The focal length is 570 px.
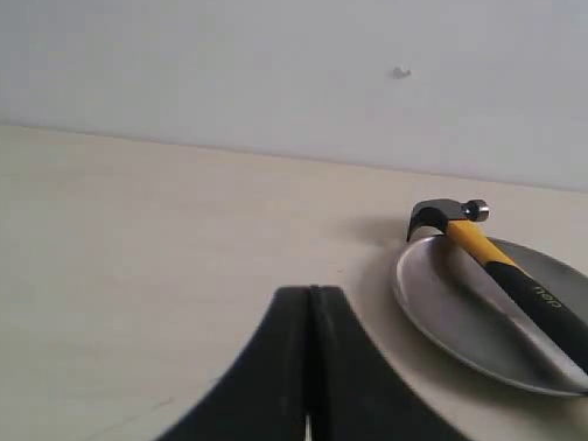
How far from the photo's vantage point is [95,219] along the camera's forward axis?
1.778ft

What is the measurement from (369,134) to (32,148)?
0.39m

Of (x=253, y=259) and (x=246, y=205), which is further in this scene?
(x=246, y=205)

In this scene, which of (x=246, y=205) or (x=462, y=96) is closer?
(x=246, y=205)

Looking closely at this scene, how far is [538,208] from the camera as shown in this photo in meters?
0.68

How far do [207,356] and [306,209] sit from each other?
0.769ft

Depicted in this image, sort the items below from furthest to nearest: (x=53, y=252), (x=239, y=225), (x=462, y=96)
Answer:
1. (x=462, y=96)
2. (x=239, y=225)
3. (x=53, y=252)

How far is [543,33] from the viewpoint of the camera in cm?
63.1

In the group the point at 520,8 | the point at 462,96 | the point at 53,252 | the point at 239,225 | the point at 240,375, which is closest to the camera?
the point at 240,375

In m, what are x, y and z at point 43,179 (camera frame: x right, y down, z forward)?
(-0.255, -0.043, 0.594)

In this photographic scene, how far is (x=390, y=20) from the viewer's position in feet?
2.05

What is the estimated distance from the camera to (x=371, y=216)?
611mm

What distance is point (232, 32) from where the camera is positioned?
0.63 meters

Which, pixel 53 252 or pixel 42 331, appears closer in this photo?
pixel 42 331

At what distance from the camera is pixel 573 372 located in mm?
436

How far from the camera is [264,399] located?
78 millimetres

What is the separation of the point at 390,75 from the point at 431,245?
0.23 meters

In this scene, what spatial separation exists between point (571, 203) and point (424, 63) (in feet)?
0.84

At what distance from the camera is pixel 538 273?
54.0 centimetres

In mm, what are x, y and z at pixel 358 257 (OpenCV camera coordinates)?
(61, 34, 539)

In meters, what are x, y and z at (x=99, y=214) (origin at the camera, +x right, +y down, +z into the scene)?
(-0.183, -0.007, 0.551)

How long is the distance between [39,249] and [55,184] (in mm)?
115

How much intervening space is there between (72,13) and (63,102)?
10.8cm
